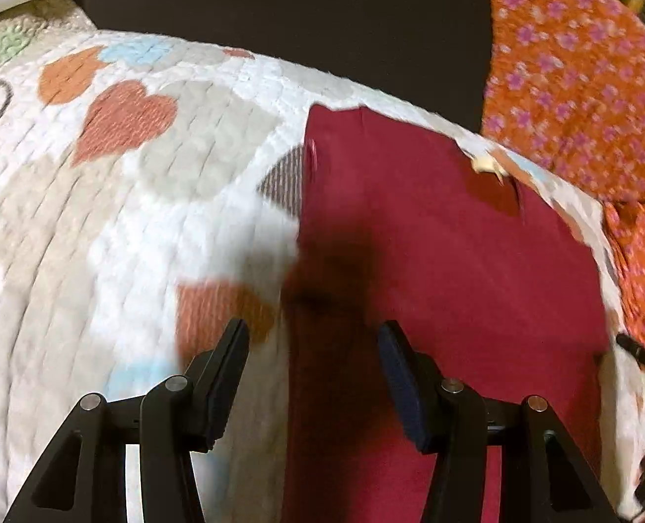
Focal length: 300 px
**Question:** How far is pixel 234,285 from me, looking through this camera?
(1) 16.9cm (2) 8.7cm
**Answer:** (1) 16.9cm

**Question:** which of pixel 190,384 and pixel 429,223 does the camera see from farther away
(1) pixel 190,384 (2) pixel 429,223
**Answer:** (2) pixel 429,223

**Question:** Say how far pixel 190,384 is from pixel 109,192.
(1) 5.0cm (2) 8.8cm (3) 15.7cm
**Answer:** (3) 15.7cm

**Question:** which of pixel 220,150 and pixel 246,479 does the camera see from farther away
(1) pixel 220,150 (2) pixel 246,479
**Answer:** (1) pixel 220,150

